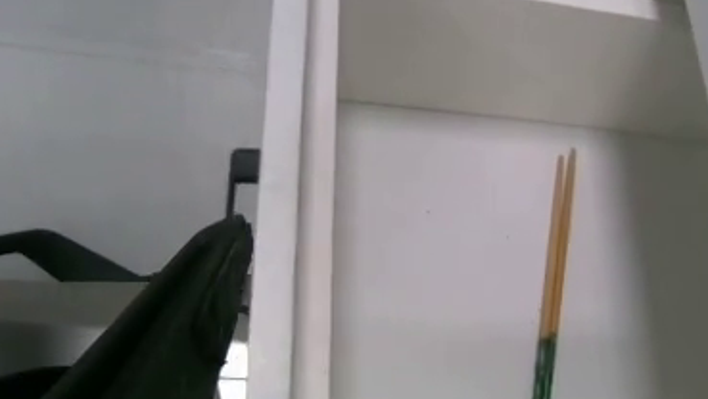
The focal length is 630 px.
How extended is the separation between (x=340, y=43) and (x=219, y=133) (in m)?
0.477

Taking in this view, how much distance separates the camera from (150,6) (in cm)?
98.9

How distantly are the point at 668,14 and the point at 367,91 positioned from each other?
22.6 cm

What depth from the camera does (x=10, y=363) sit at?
521 mm

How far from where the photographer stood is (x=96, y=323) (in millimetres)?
550

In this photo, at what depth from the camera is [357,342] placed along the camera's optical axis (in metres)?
0.429

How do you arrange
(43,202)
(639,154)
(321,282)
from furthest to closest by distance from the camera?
(43,202) > (639,154) > (321,282)

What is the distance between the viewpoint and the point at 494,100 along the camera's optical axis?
1.635ft

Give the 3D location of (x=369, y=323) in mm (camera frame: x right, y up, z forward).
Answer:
(11, -87, 436)

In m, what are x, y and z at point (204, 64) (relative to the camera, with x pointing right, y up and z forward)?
(-0.207, 0.189, 0.946)

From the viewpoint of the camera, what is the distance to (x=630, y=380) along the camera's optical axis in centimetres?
42.3

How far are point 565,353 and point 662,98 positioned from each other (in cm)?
22.0

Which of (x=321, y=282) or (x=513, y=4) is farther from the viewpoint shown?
(x=513, y=4)

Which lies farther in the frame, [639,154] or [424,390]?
[639,154]

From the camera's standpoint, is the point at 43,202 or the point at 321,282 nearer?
the point at 321,282

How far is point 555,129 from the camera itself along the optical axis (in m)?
0.511

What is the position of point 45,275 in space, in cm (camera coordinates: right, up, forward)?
(-27.3, -7.0, 60.2)

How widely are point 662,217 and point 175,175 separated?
62.1 cm

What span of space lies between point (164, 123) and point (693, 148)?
0.674 metres

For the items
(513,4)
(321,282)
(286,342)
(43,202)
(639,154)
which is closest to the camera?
(286,342)

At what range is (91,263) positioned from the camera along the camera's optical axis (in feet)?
1.969

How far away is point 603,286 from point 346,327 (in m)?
0.196

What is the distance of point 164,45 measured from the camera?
0.960 metres
